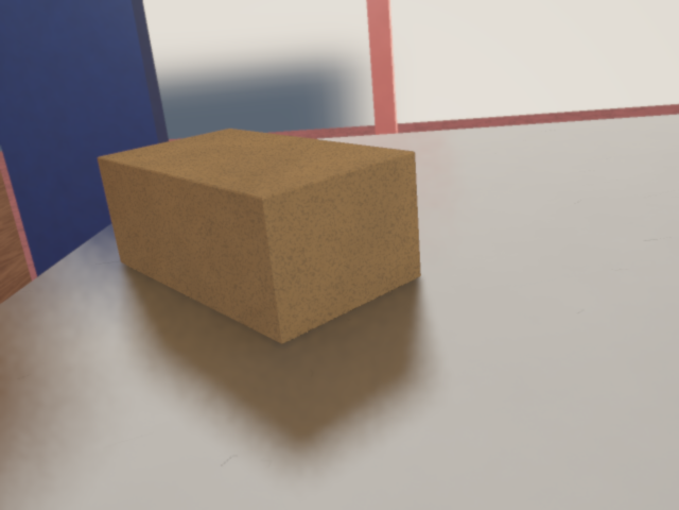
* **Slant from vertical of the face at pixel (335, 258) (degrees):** 0
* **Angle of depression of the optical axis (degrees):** 21
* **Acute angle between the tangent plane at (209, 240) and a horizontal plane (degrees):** 90
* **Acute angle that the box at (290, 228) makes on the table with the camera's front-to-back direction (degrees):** 40
